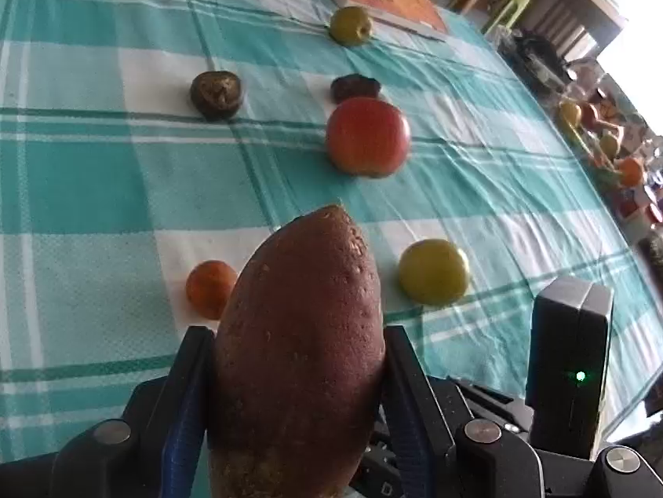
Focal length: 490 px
depth of the dark small fruit at (218, 97)
About 344 millimeters
depth of the sweet potato at (300, 348)
About 104 millimeters
Is the dark small fruit at (218, 97) more than 20 millimeters wide, edge to edge? Write 1 for yes and 0 for no.
1
Estimate how far the sweet potato at (300, 348) lies from the dark small fruit at (218, 97) in the physical scene.
About 271 millimeters
